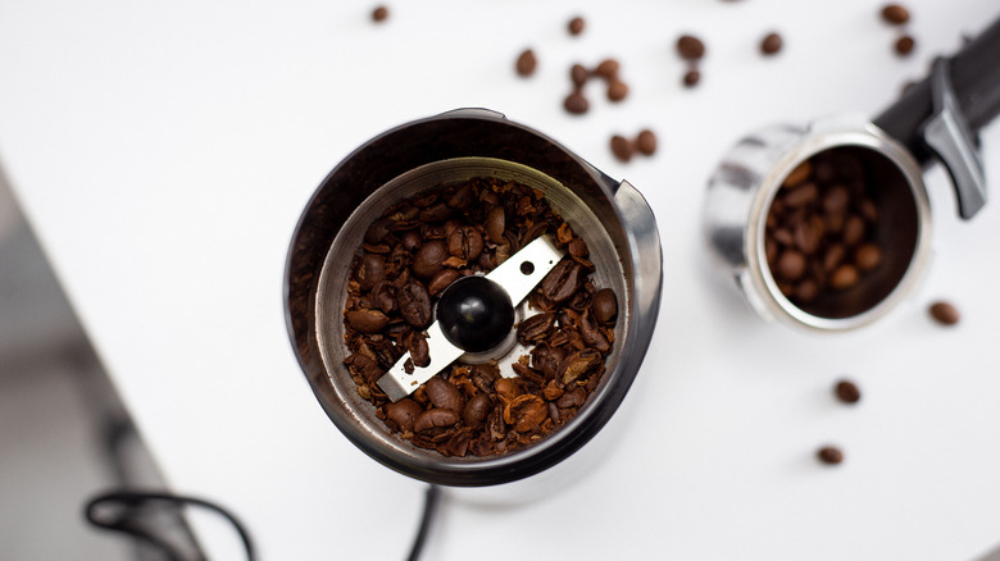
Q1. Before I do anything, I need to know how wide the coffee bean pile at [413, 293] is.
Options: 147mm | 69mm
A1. 69mm

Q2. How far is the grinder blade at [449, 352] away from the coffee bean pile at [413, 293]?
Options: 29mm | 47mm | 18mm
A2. 18mm

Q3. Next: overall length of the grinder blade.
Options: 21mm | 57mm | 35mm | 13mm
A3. 57mm

